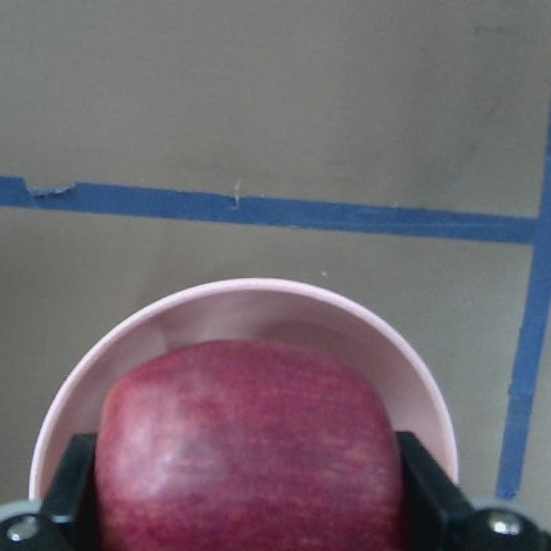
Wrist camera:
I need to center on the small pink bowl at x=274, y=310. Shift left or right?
Right.
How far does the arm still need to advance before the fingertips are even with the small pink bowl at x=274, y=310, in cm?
5.6 centimetres.
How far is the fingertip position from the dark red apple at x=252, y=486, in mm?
39 millimetres.
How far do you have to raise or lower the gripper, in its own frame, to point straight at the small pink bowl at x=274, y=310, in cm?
Up 2.9 centimetres.
